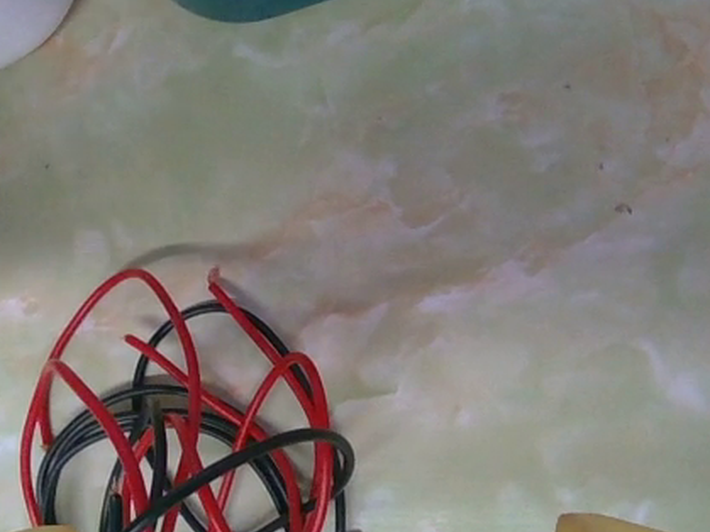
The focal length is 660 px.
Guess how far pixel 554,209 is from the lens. 20.9 cm
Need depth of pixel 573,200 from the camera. 20.9 cm
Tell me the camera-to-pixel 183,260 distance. 22.5 cm
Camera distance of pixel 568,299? 20.6 cm
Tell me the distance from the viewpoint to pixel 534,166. 21.2 cm
